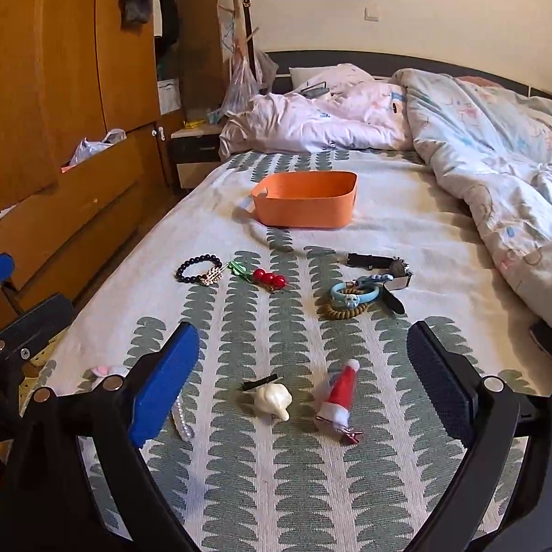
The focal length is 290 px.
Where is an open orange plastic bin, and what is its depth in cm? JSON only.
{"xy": [305, 204], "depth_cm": 49.8}
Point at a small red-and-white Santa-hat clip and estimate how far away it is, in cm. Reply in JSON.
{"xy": [339, 397], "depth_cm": 22.5}
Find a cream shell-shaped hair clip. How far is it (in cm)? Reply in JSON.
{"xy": [272, 399], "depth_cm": 23.6}
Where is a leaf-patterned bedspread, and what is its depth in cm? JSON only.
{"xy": [261, 482], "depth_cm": 18.6}
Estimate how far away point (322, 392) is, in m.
0.258
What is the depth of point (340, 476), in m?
0.186
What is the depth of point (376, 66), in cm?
138.7
